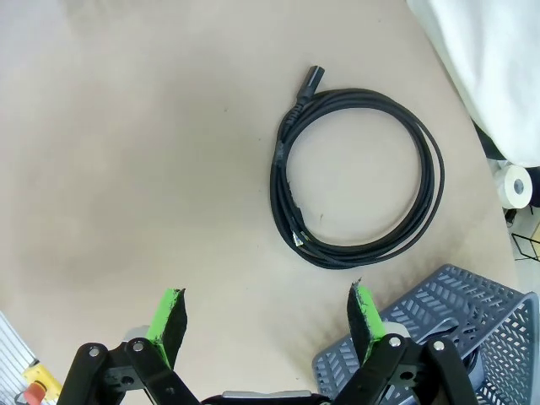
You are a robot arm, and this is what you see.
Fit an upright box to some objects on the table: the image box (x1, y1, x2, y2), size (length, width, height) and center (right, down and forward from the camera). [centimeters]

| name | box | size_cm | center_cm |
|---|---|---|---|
| coiled black cable | [270, 66, 445, 269] | [18.1, 16.8, 1.8] | [8.9, -1.6, 26.9] |

